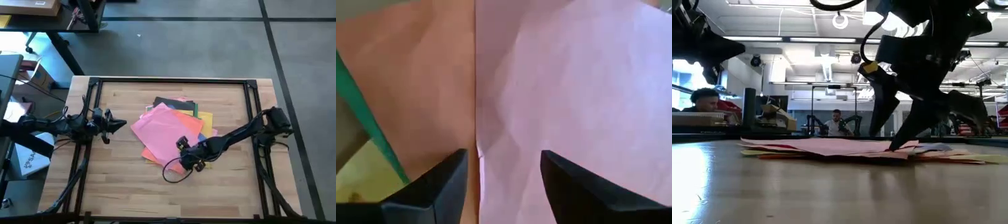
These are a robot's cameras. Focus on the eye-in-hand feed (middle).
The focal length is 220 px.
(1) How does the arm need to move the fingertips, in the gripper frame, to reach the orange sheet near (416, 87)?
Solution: The fingertips need to go 4.3 centimeters left, 3.5 centimeters up and 0.6 centimeters forward.
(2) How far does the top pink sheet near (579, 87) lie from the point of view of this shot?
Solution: 15.0 centimeters, roughly.
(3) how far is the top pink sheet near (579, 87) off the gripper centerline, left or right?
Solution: Just about 5.4 centimeters right.
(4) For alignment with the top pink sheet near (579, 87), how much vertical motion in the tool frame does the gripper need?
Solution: Move 2.5 centimeters up.
